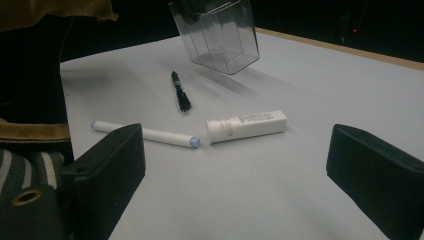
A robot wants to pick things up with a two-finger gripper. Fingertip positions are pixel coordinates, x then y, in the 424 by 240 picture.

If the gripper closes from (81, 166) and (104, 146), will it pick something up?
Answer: No

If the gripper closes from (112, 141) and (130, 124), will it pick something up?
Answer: No

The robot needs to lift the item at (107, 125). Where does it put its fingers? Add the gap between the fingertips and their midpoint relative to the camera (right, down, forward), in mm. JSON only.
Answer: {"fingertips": [[90, 140], [115, 119]], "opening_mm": 43, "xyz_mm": [-137, 11, 275]}

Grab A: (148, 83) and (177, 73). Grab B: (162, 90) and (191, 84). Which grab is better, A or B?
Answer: B

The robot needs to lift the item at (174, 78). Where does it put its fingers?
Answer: [[169, 92], [188, 88]]

